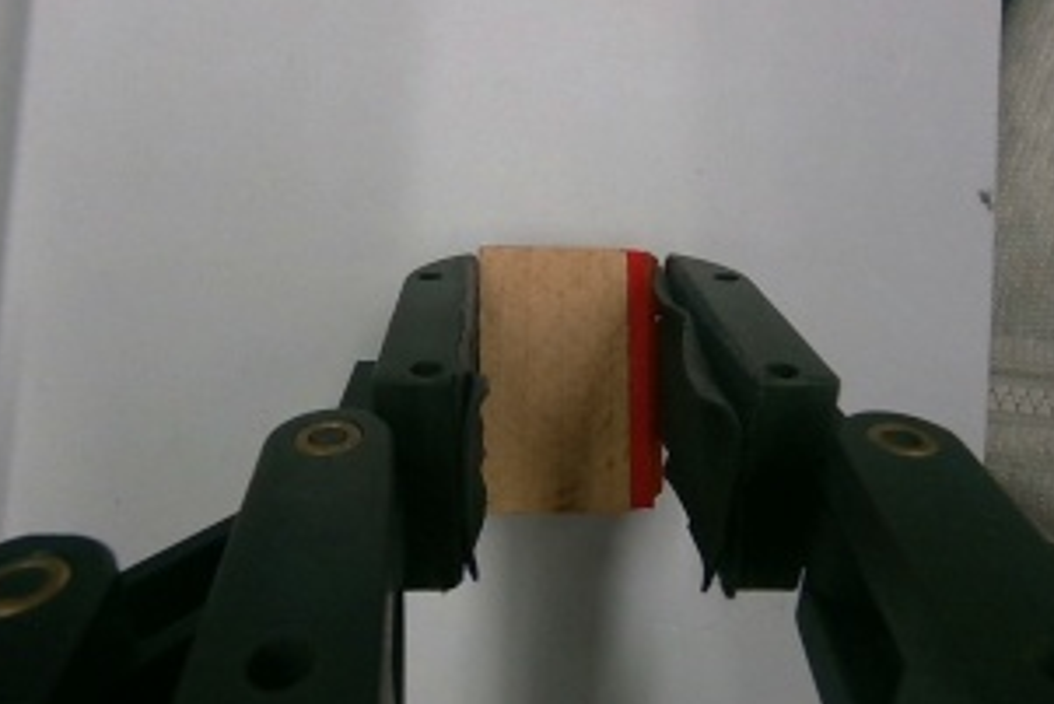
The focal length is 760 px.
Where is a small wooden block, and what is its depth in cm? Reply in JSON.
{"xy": [558, 383], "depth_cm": 9.5}
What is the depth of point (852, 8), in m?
0.125
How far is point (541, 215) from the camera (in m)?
0.119
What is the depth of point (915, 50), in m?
0.126
